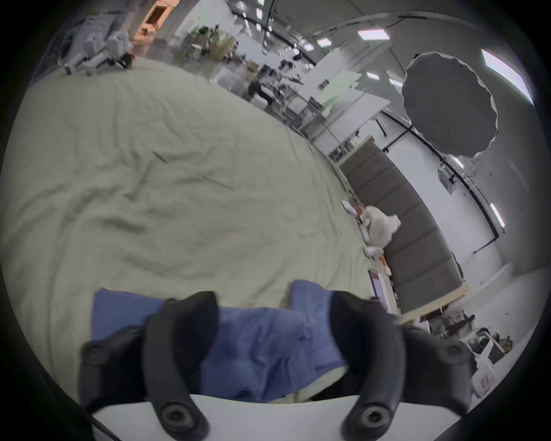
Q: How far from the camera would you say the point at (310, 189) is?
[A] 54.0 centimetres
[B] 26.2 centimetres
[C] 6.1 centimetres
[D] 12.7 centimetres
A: [A]
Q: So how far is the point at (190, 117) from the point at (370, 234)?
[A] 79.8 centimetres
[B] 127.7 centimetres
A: [A]
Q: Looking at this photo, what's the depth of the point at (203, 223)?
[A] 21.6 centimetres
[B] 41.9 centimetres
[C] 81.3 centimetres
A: [A]
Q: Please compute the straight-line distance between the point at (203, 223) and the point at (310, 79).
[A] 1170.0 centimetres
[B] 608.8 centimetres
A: [B]
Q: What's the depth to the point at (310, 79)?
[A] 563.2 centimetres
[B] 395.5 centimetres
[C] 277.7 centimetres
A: [B]
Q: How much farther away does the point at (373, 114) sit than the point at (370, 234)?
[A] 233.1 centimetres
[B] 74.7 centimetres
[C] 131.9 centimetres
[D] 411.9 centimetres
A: [C]
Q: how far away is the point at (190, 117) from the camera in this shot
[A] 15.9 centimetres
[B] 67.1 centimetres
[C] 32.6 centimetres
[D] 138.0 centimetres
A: [C]
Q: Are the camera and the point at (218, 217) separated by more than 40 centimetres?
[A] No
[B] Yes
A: [A]
